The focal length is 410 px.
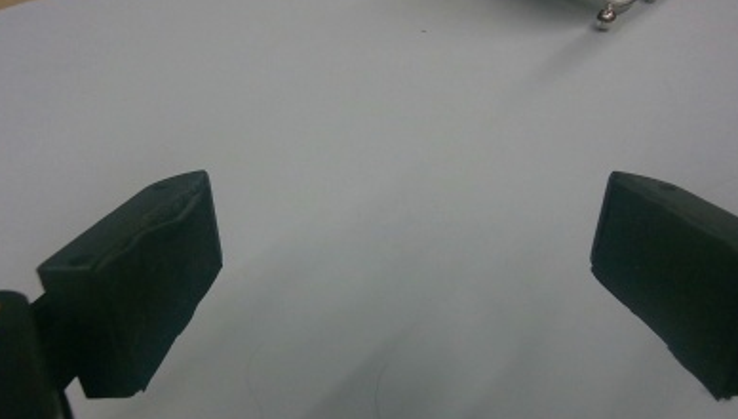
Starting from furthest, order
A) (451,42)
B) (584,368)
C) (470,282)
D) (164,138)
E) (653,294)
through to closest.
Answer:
1. (451,42)
2. (164,138)
3. (470,282)
4. (584,368)
5. (653,294)

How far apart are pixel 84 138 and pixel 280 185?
0.368ft

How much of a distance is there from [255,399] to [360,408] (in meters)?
0.032

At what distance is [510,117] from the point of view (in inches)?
8.06

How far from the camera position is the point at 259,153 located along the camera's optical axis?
0.198 m

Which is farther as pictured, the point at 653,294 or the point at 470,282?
the point at 470,282

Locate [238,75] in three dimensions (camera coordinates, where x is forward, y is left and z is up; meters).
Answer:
(0.241, 0.076, 0.078)

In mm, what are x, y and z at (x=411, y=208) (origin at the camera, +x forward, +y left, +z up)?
(171, -18, 0)

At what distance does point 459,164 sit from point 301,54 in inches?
5.11

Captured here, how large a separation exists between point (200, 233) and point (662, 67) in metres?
0.257

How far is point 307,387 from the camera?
128 mm

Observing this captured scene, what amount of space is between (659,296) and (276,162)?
15.7cm

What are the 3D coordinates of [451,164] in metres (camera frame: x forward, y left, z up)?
(0.186, -0.037, 0.020)

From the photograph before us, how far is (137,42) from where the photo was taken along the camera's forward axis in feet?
0.893

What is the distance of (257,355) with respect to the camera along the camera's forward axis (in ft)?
0.446

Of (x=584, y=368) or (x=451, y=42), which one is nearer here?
(x=584, y=368)

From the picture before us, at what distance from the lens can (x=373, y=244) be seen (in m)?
0.161

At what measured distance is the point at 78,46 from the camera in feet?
0.897

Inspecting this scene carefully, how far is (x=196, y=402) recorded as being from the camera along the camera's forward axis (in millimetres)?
127

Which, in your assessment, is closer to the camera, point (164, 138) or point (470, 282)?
point (470, 282)

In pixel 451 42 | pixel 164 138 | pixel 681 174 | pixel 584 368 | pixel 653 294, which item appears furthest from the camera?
pixel 451 42

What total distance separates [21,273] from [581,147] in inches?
9.42

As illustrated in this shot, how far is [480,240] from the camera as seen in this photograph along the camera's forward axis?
0.160 metres
